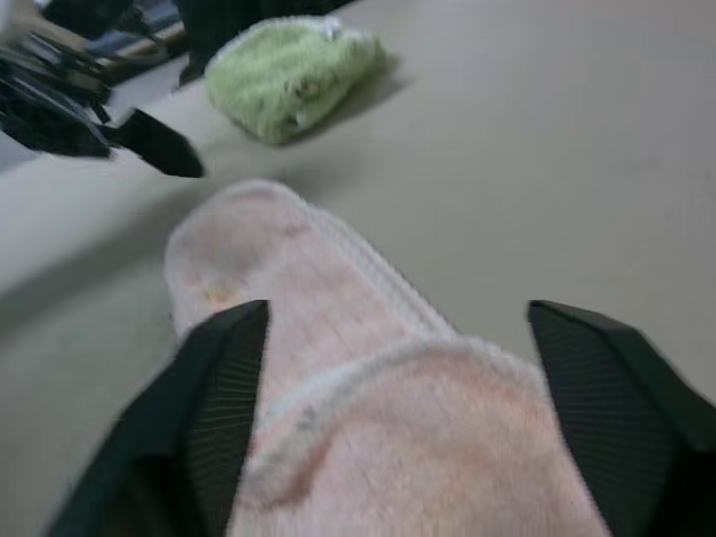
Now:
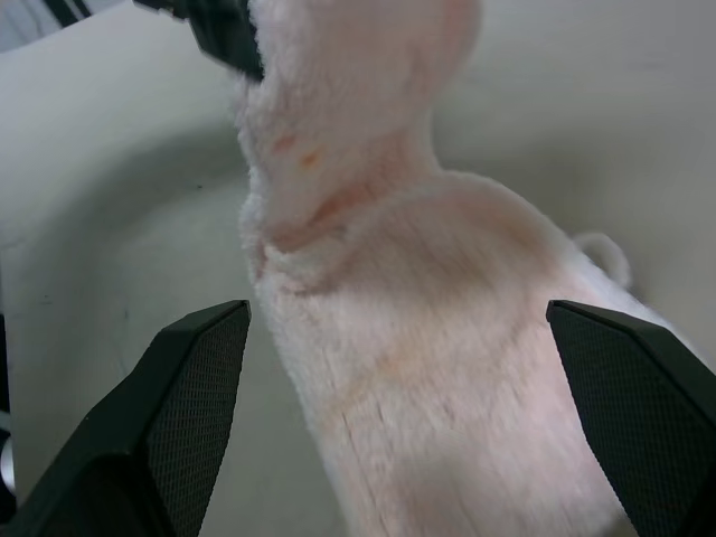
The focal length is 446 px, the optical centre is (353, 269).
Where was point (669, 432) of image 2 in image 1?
on the gripper
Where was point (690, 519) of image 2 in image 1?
on the gripper
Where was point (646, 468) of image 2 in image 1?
on the gripper
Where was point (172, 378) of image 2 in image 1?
on the gripper
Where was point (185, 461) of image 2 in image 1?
on the gripper
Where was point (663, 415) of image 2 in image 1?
on the gripper
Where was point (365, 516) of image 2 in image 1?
out of view
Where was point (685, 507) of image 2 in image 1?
on the gripper
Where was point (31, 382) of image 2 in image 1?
out of view
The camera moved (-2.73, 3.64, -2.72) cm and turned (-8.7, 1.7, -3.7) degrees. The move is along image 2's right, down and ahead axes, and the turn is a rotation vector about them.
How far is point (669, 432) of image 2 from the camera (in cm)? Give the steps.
In image 1: it moves with the camera, so can't triangulate
Depth by eye: about 6.5 cm
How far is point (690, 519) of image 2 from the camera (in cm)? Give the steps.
In image 1: it moves with the camera, so can't triangulate
Depth by eye: about 6.1 cm
